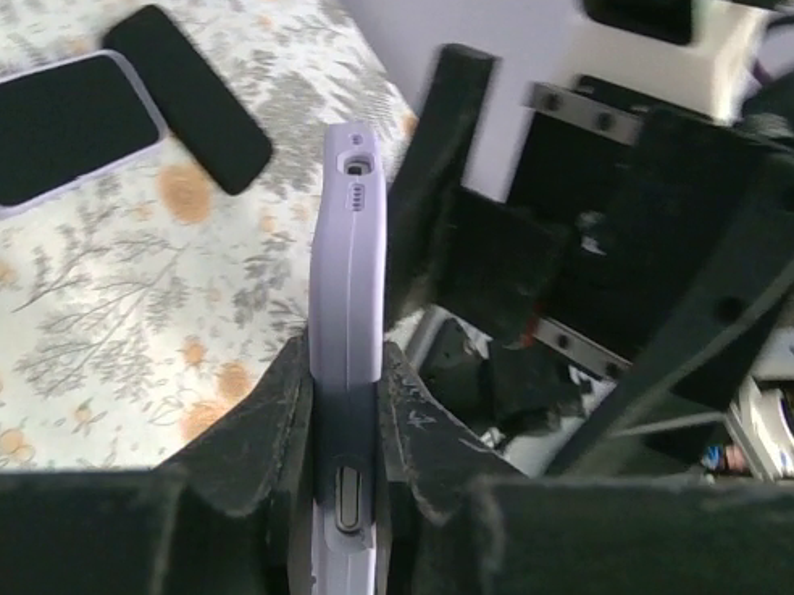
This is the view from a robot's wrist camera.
- Can u tell how long the black phone @ column 215, row 126 is
(in centimeters)
- It's 14.9 cm long.
- Ranking the black phone @ column 215, row 126 and the lilac silicone phone case @ column 342, row 282 by distance from the camera, which comes out farther?
- The farther one is the black phone.
